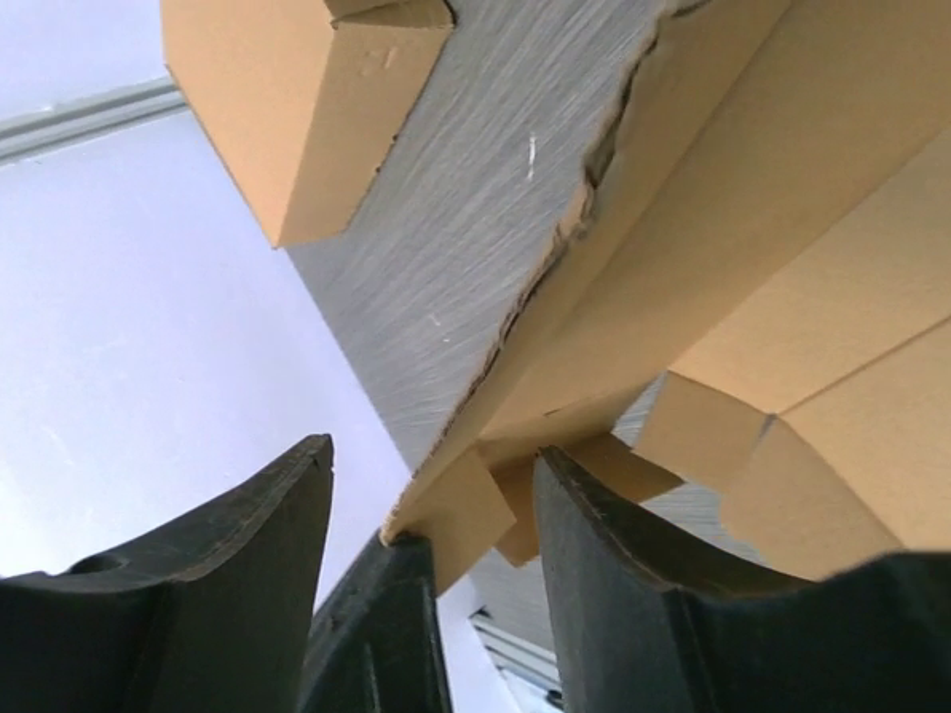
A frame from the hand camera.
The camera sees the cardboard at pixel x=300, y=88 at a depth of 33.0 cm.
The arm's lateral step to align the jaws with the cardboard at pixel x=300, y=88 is 7.4 cm left.
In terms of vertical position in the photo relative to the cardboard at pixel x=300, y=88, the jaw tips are further down.
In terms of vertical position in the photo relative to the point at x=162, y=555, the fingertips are further up.
